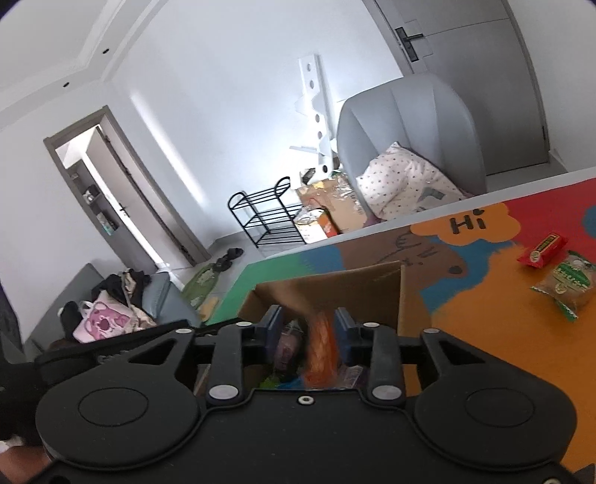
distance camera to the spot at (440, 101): 0.720 meters
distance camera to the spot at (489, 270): 0.268 meters
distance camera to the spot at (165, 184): 2.534 meters
